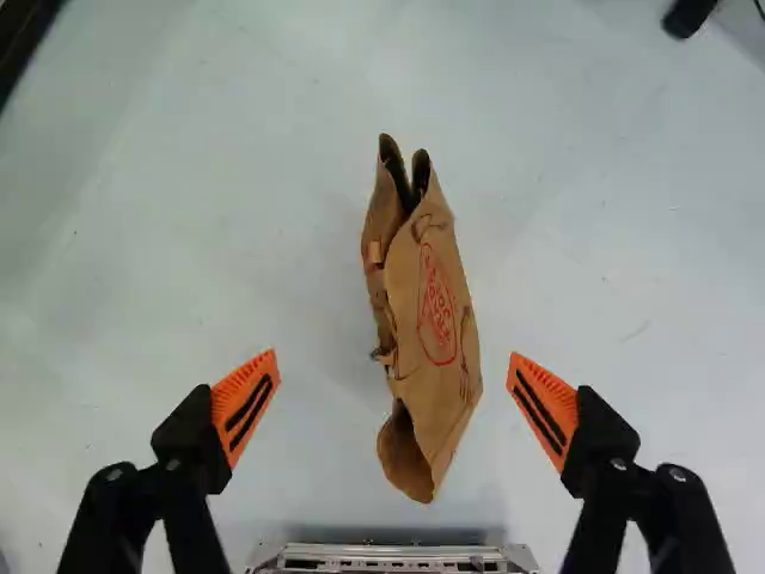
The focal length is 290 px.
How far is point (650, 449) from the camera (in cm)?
60.7
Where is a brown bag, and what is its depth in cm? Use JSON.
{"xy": [426, 352], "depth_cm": 34.6}
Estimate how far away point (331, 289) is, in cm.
58.8
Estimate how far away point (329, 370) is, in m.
0.599
